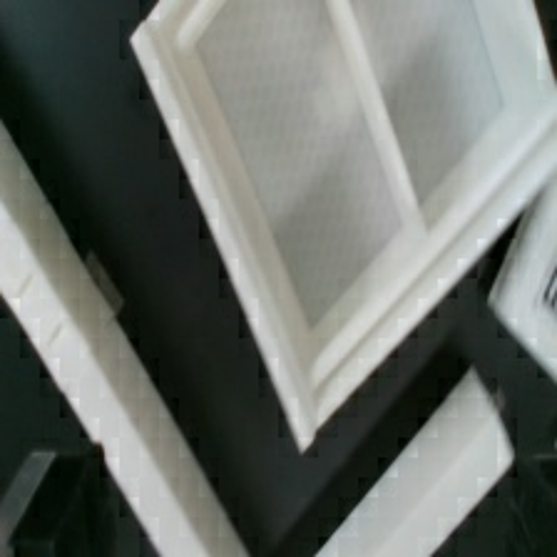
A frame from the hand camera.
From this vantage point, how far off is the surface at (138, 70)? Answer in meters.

Its depth is about 0.208 meters.

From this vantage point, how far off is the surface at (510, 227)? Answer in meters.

Its depth is about 0.222 meters.

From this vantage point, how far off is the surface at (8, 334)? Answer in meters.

Its depth is about 0.231 meters.

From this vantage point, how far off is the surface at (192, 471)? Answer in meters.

Its depth is about 0.237 meters.

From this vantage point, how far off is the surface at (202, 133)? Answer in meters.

Its depth is about 0.157 meters.

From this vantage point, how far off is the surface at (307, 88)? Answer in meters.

Its depth is about 0.208 meters.

